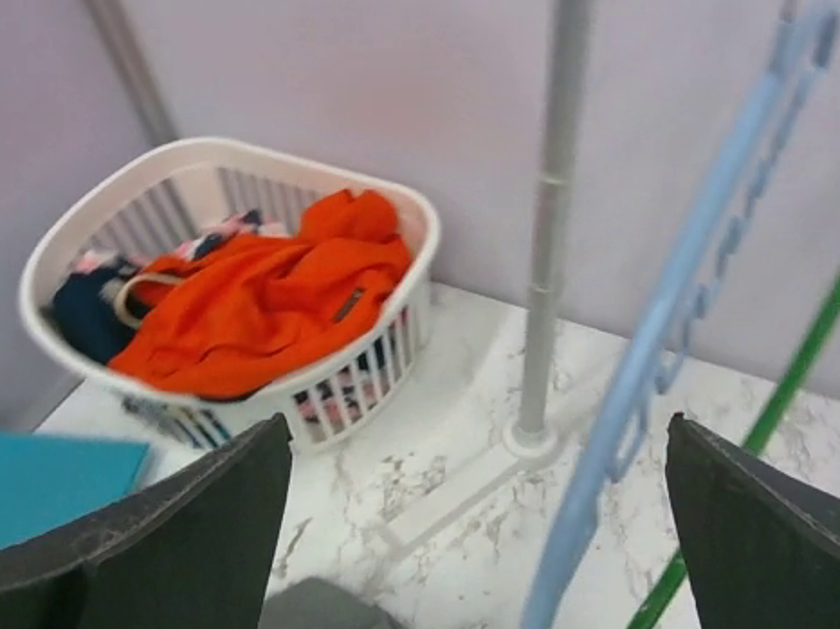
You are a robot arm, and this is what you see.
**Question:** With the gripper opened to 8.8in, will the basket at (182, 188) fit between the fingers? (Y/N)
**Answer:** N

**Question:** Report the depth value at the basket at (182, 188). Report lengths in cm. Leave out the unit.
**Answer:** 86.1

